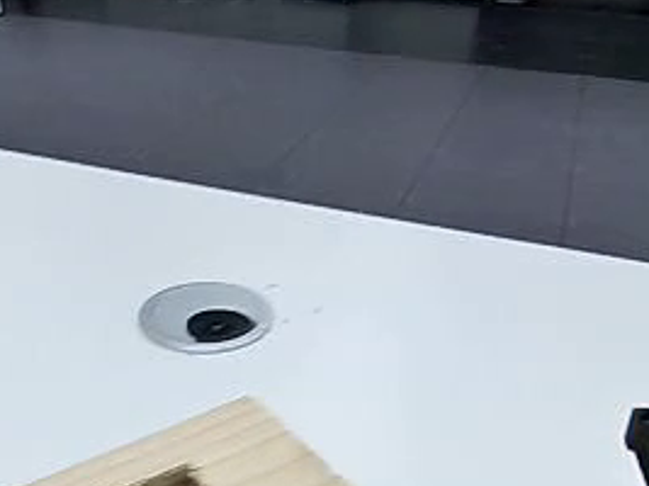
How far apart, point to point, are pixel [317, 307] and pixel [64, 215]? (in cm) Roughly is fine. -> 17 centimetres
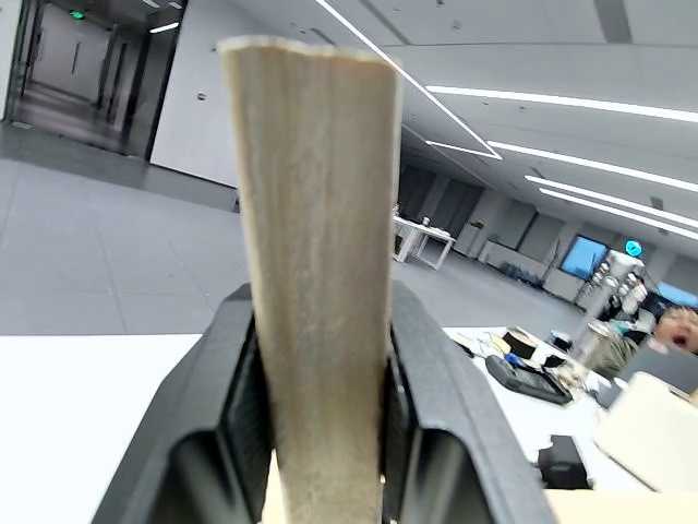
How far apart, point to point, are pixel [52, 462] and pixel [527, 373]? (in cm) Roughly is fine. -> 86 centimetres
